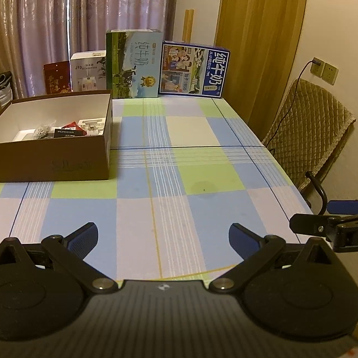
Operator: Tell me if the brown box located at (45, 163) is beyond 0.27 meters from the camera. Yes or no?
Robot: Yes.
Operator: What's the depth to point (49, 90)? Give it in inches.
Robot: 24.6 inches.
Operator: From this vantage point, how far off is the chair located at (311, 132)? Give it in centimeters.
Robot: 82.9 centimeters.
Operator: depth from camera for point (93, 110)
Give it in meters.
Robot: 0.556 meters.
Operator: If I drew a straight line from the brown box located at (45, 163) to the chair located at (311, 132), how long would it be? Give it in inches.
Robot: 41.7 inches.
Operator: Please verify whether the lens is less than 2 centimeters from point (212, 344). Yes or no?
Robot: No.
